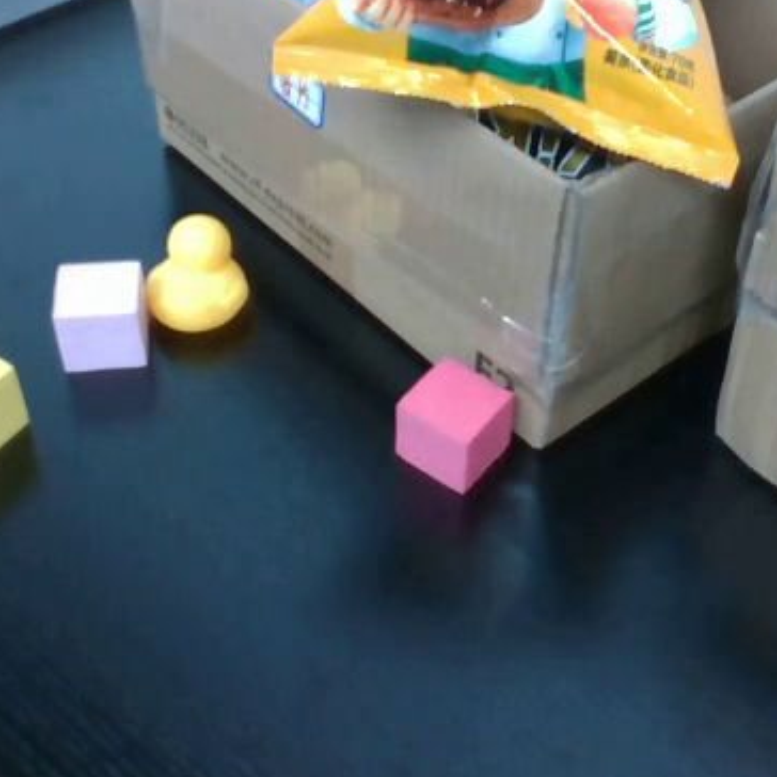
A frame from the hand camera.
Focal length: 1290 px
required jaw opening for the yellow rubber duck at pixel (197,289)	42 mm
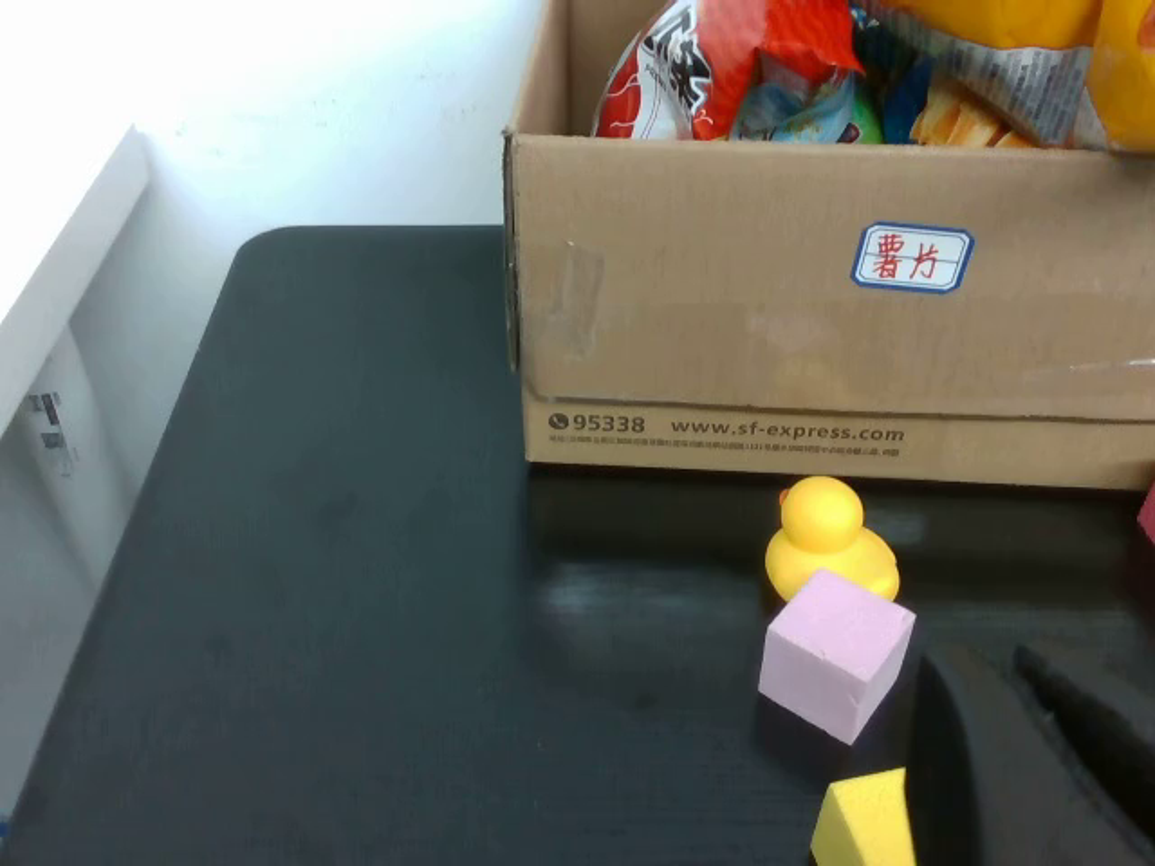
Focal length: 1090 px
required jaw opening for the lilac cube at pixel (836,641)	47 mm
